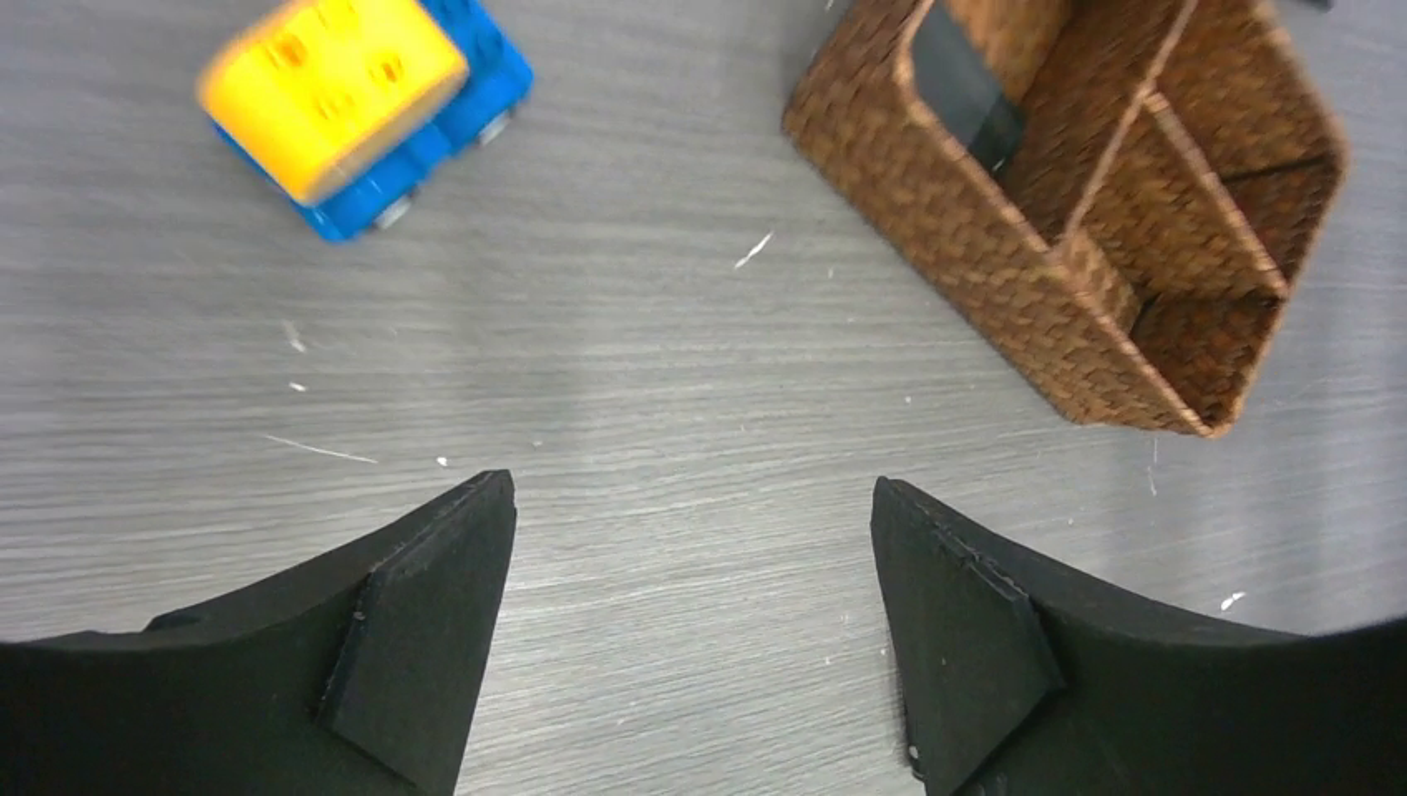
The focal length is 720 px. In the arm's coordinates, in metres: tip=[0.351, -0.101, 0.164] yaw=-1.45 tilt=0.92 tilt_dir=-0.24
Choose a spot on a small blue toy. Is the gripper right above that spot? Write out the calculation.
Small blue toy: at (359, 87)
Spot straight below the gripper: (531, 435)
Offset right in the picture: about -0.061 m
Offset up in the picture: about 0.100 m
Picture right, in the arm's axes = (cos(yaw), sin(yaw)) = (cos(-1.45), sin(-1.45)) = (0.121, -0.993)
Picture up, in the arm's axes = (-sin(yaw), cos(yaw)) = (0.993, 0.121)
Move = offset right * picture right + offset up * picture up = -0.061 * (0.121, -0.993) + 0.100 * (0.993, 0.121) = (0.092, 0.073) m
New position = tip + move = (0.351, -0.101) + (0.092, 0.073) = (0.443, -0.028) m
Length of the move = sqrt(0.092^2 + 0.073^2) = 0.117 m
Lined up (within 0.02 m)? 0.117 >= 0.02, so no
